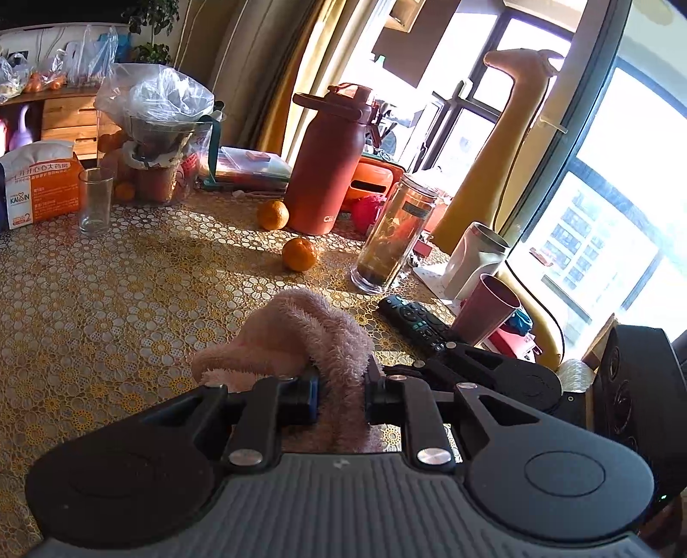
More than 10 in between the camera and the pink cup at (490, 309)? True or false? true
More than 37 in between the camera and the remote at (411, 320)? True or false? false
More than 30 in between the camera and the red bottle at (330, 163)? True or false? false
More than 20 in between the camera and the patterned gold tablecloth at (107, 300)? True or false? false
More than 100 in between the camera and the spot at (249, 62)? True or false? false
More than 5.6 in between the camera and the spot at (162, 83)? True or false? true
